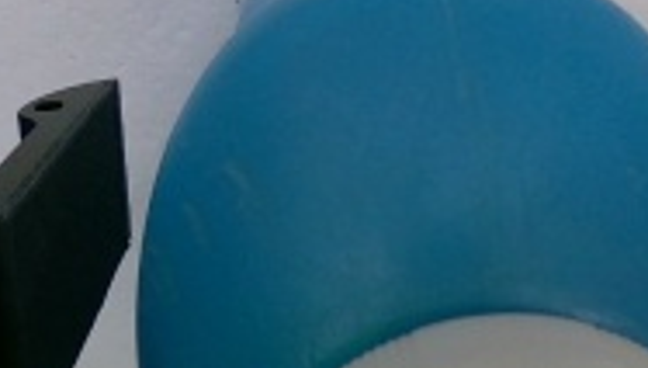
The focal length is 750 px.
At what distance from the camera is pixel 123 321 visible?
24.5 centimetres

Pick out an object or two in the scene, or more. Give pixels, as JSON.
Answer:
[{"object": "bottle", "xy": [441, 182]}]

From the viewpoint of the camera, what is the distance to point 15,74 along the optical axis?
0.22 m

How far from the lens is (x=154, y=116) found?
0.728 ft

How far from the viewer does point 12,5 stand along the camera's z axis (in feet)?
0.69

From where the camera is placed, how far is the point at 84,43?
0.21 metres

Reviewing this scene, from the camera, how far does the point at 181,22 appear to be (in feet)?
0.70
